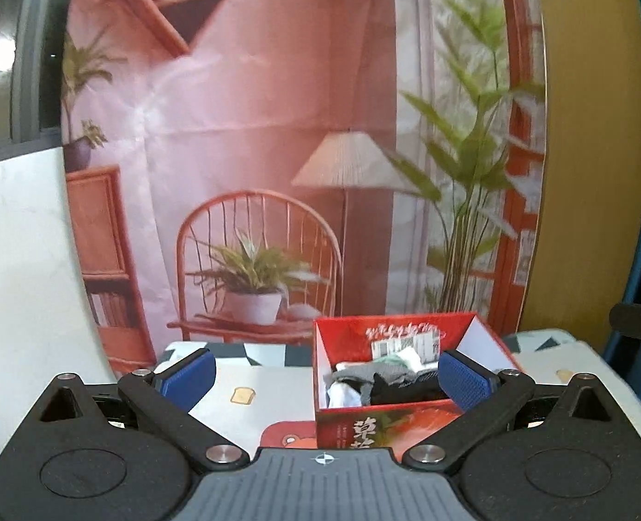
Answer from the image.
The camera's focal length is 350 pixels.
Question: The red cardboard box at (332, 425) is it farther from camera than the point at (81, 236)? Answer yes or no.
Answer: no

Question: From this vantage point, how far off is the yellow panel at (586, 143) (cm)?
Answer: 60.1 centimetres

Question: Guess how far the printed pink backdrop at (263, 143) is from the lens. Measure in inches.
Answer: 27.2 inches

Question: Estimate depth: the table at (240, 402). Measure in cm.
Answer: 53.0 centimetres

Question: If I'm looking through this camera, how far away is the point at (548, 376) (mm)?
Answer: 525 millimetres

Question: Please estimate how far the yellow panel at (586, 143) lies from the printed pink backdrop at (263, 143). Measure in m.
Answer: 0.759 metres

